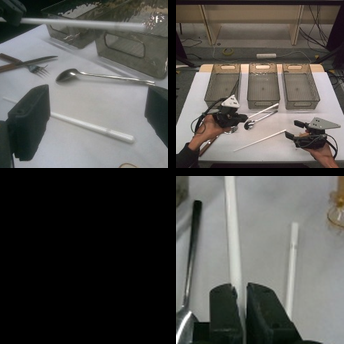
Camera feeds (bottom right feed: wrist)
<question>Estimate the distance between the camera and pixel (212, 262).</question>
<answer>26.8 centimeters</answer>
<question>How far does pixel (343, 334) lie from the point of view of this shot?</question>
<answer>25.9 centimeters</answer>
<question>Find the distance between pixel (189, 247) and the camera.</question>
<answer>27.1 centimeters</answer>
<question>Distance of pixel (193, 239) from the lens?</question>
<answer>27.1 centimeters</answer>
<question>Compute the norm of the vector from pixel (193, 239) to pixel (257, 219).</question>
<answer>7.6 centimeters</answer>
